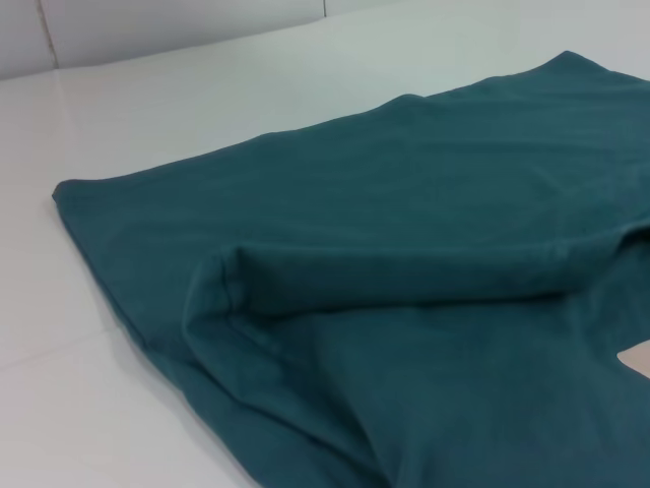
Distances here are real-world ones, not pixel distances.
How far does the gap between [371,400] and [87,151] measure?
15.83 inches

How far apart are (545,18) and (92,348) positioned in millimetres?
756

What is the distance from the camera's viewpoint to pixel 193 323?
30.6 cm

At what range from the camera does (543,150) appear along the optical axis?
1.561 ft

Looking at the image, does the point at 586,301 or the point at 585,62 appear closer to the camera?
the point at 586,301

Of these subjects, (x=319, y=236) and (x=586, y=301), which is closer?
(x=586, y=301)

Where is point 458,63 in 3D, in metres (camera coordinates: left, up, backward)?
(-0.156, 0.206, -0.696)

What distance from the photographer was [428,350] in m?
0.294

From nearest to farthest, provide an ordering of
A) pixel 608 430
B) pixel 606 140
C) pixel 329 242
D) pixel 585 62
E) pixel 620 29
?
pixel 608 430 → pixel 329 242 → pixel 606 140 → pixel 585 62 → pixel 620 29

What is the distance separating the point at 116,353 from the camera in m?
0.318

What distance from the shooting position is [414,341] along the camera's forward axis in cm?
30.1

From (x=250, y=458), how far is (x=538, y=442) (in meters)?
0.114

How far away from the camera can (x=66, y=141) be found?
1.920 feet

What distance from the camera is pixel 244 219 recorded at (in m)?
0.423

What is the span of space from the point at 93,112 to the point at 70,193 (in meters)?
0.214

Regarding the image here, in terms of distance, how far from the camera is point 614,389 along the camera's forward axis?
265mm

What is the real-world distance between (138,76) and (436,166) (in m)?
0.442

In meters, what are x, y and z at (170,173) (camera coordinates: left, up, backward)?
(0.119, 0.060, -0.497)

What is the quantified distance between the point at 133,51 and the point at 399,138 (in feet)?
1.563

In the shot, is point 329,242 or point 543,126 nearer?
point 329,242

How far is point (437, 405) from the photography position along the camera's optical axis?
263mm

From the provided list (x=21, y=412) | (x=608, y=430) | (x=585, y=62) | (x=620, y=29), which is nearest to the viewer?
(x=608, y=430)

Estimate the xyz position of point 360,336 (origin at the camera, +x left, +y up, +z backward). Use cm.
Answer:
(-2.0, -4.3, -30.5)
